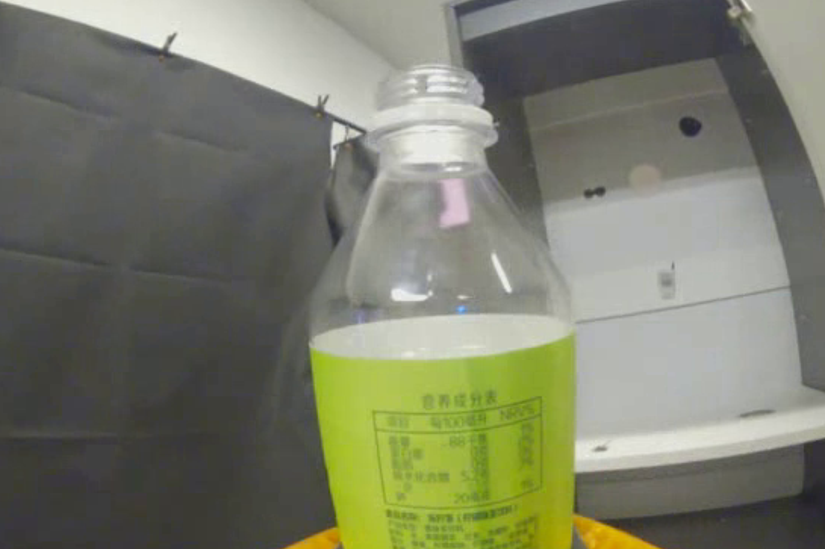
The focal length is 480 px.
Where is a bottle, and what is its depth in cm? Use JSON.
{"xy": [439, 306], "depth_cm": 9.0}
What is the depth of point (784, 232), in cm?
58.9
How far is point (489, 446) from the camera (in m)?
0.09
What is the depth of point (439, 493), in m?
0.09
